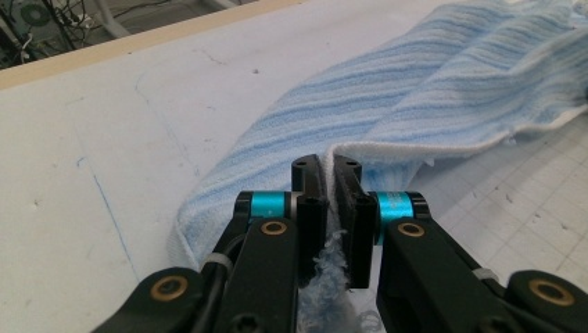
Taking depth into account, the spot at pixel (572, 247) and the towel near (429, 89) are 12 centimetres apart.
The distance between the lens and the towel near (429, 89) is 20 centimetres.
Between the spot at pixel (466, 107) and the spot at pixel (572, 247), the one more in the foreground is the spot at pixel (572, 247).
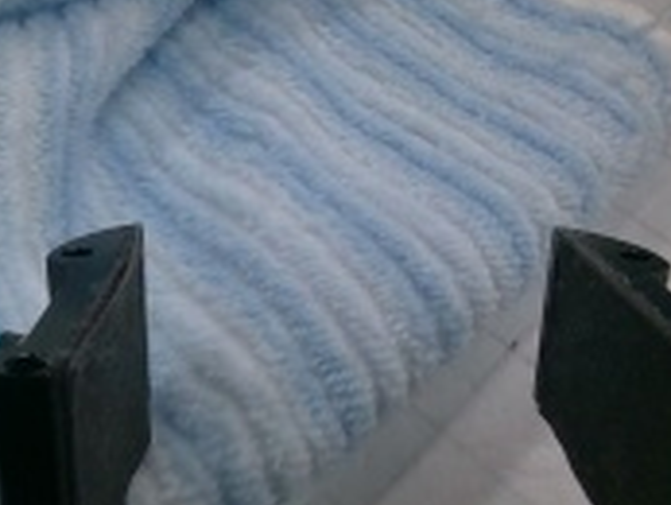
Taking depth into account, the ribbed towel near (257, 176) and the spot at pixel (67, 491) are 7 centimetres apart.
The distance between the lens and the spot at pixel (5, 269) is 10 centimetres.
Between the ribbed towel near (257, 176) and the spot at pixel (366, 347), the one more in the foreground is the spot at pixel (366, 347).
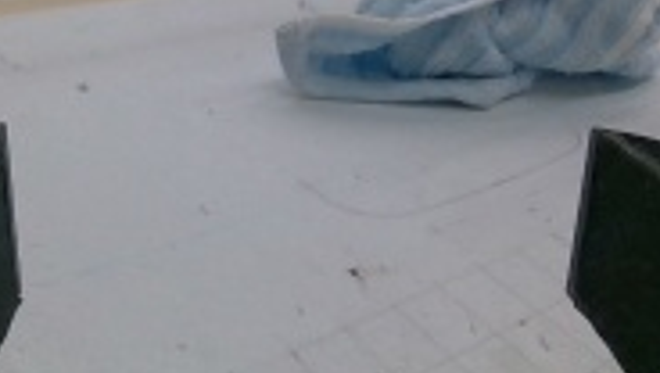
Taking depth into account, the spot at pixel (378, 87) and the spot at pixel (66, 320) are 19 centimetres apart.
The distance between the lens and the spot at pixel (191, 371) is 21 centimetres.
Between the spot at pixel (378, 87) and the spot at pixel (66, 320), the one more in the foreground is the spot at pixel (66, 320).
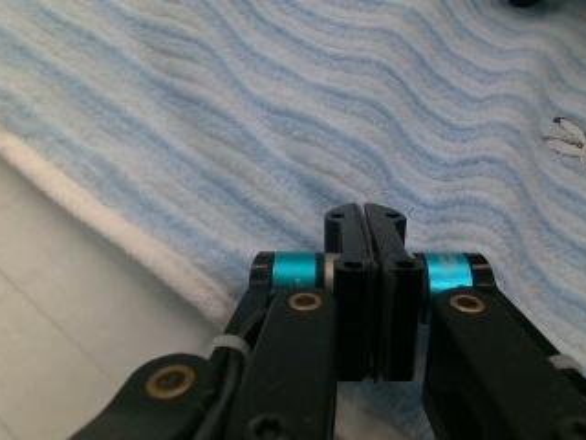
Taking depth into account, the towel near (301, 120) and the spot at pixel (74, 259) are 8 centimetres apart.
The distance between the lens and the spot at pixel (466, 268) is 8 centimetres.
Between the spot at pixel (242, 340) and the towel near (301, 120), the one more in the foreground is the spot at pixel (242, 340).
